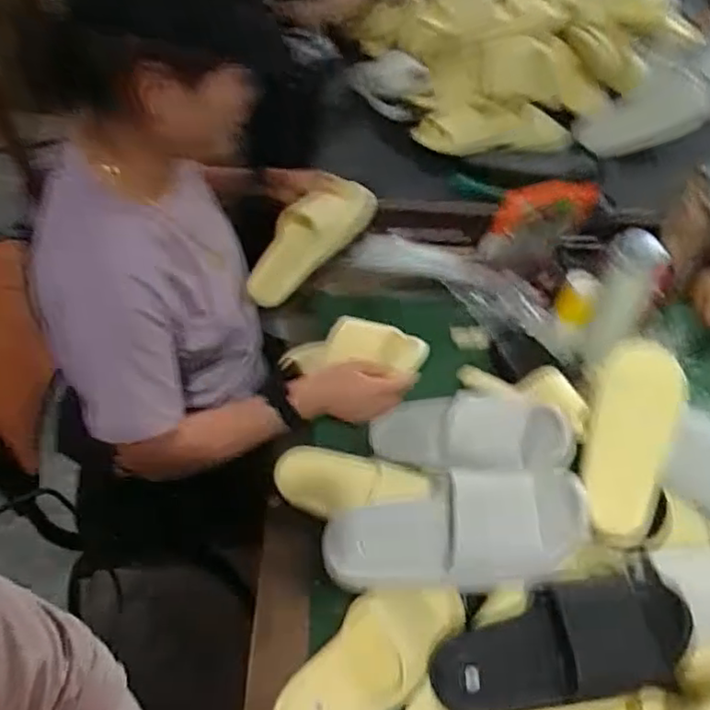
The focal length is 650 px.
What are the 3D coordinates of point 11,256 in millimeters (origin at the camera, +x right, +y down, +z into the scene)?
(-558, -161, 1060)

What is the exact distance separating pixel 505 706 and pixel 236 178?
830 mm

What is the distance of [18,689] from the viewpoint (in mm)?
347

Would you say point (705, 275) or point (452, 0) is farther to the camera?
point (452, 0)

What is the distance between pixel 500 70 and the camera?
126.8 cm

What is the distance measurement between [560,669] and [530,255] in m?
0.75

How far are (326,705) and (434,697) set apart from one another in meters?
0.11

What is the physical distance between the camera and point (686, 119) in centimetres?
128.5

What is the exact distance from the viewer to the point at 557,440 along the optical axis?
0.74 metres

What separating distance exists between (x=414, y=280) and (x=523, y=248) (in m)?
0.21

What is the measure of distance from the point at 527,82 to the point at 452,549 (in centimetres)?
95.8

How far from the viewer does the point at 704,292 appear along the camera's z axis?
1.08 m

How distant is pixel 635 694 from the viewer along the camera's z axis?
612mm

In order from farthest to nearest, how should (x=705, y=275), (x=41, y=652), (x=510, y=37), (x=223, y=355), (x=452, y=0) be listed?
(x=452, y=0) > (x=510, y=37) > (x=705, y=275) > (x=223, y=355) > (x=41, y=652)

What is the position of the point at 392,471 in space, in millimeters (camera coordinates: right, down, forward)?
(46, 144, 807)

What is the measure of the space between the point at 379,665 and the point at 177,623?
59.1 cm

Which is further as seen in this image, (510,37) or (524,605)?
(510,37)

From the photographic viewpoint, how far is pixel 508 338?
1.06m

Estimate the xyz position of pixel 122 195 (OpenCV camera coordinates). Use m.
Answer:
(-0.270, -0.185, 0.758)

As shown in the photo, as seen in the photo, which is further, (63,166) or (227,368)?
(227,368)

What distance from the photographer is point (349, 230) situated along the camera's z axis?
101.1 cm

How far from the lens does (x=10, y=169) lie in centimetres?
200.3

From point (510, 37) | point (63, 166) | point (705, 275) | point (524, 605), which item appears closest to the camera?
point (524, 605)
